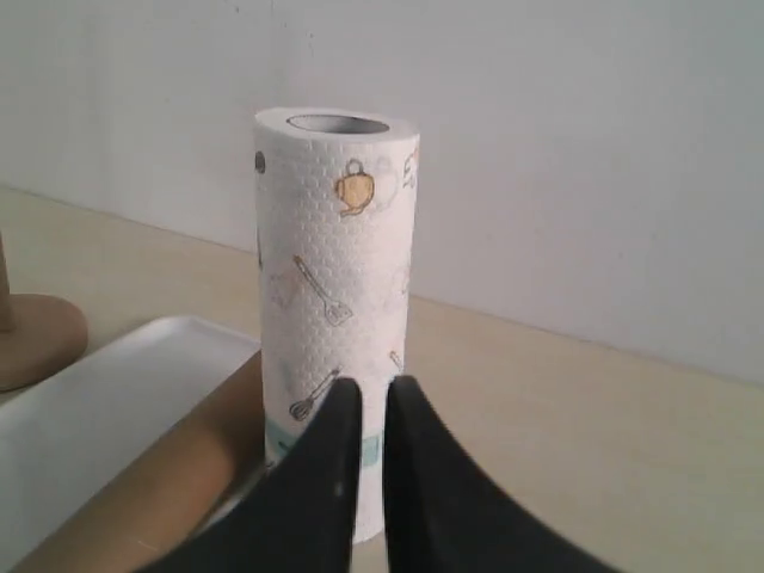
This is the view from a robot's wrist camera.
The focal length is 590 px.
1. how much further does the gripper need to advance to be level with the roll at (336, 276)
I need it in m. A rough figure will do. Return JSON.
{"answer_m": 0.16}
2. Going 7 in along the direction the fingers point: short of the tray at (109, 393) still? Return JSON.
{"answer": true}
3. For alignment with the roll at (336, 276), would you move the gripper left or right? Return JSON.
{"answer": "left"}
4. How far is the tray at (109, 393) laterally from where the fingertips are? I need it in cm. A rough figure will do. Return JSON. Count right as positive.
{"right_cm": -20}
